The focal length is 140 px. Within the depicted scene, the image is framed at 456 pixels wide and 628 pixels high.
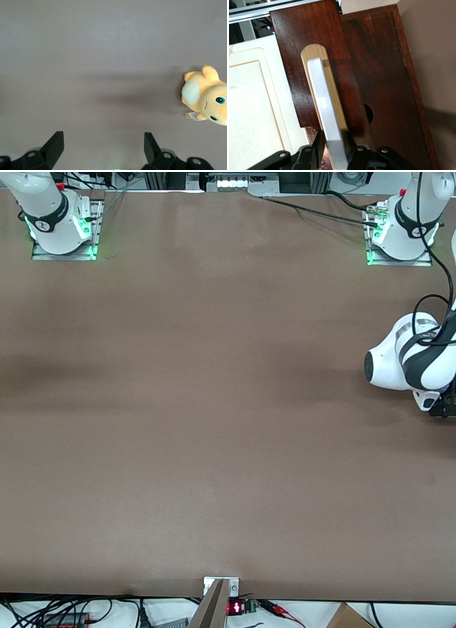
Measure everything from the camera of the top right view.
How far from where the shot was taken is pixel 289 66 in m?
0.16

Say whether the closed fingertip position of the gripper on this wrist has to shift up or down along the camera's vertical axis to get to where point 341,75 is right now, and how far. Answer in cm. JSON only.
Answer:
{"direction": "up", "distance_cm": 6.6}

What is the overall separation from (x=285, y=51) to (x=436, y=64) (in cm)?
19.8

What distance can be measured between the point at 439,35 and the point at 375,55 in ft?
0.30

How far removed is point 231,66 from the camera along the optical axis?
21.2 cm

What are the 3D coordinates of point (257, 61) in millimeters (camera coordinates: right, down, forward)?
(-136, -40, 216)

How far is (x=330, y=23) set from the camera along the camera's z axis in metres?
0.16

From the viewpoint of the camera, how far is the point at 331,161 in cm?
14.2

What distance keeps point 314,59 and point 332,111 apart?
0.06m

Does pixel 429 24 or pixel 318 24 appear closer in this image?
pixel 318 24

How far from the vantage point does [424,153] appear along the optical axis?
24.4 centimetres

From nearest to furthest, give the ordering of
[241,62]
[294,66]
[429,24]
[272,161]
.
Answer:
1. [272,161]
2. [294,66]
3. [429,24]
4. [241,62]

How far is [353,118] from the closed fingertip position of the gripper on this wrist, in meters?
0.03

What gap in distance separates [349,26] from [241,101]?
209 millimetres

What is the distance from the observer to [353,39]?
0.23m

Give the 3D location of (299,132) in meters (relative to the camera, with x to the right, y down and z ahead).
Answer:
(-0.072, 0.075, 0.226)

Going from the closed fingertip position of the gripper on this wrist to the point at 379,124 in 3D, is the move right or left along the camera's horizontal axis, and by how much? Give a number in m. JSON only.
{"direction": "right", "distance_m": 0.073}

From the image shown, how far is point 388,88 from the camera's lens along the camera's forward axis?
234 millimetres

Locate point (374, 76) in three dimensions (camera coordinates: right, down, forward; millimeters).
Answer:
(53, -18, 231)

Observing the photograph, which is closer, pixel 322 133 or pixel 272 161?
pixel 272 161

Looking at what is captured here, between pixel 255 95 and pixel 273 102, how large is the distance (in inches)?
1.16

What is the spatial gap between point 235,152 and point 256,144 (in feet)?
0.11

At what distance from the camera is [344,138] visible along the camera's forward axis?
0.470ft

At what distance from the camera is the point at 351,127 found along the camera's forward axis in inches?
6.50

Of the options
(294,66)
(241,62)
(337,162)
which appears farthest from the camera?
(241,62)

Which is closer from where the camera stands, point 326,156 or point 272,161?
point 272,161

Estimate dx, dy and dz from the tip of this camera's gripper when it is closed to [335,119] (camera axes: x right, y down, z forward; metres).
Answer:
(0.004, -0.020, -0.025)
